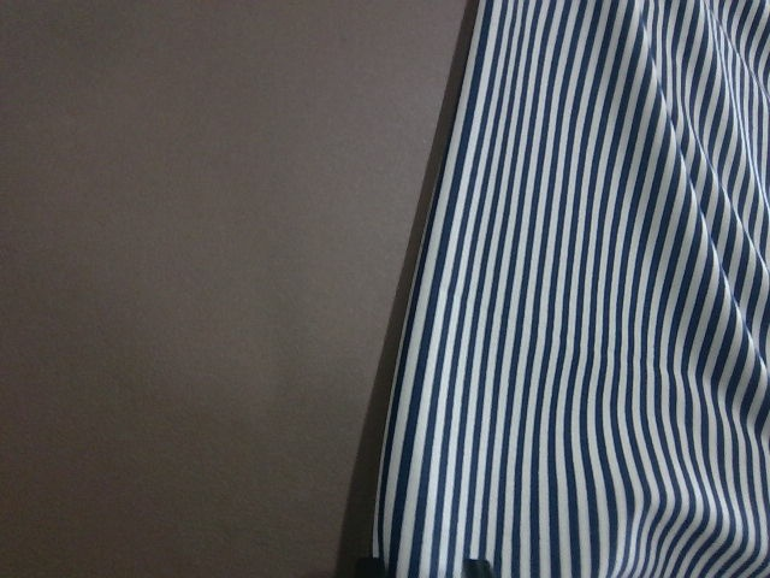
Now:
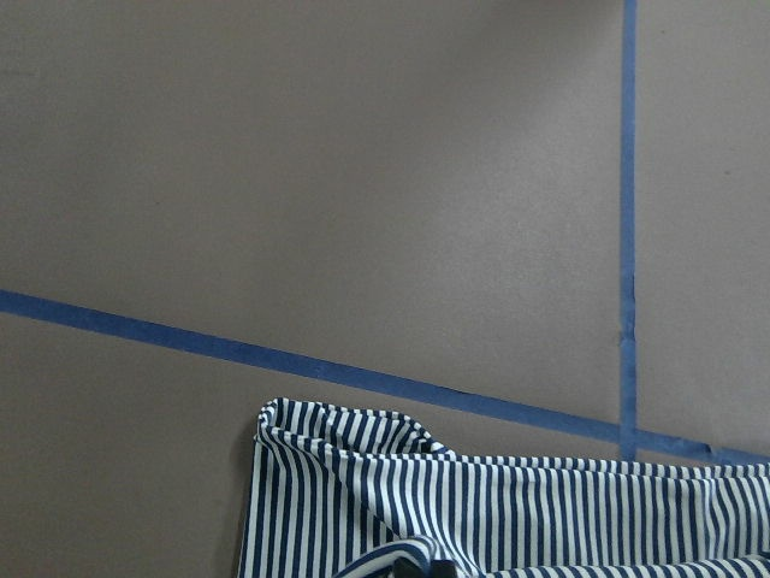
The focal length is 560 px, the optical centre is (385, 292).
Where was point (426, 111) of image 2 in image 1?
out of view
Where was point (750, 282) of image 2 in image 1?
out of view
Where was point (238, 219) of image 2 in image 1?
out of view
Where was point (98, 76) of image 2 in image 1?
out of view
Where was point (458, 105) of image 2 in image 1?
out of view
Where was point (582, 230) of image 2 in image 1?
out of view
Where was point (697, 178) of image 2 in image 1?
out of view
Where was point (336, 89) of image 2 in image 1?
out of view
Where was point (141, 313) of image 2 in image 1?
out of view
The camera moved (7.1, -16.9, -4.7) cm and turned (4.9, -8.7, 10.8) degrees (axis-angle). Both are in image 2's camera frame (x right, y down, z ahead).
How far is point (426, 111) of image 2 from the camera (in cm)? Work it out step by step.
In image 1: out of view, so can't triangulate
Estimated depth ≈ 34.1 cm
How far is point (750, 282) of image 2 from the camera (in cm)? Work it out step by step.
In image 1: out of view, so can't triangulate
Estimated depth ≈ 35.0 cm
